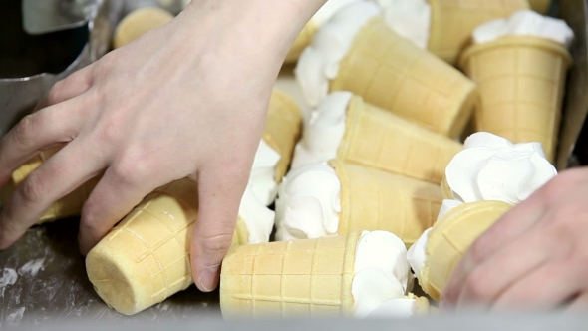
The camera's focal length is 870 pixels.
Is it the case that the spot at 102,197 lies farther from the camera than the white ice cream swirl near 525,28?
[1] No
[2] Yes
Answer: 1
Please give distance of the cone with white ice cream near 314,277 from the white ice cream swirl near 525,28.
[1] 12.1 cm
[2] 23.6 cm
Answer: 2
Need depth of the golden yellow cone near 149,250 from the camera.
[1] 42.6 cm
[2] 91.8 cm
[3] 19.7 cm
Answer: 1
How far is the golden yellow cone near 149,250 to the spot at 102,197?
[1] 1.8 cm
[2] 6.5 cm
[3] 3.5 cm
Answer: 3
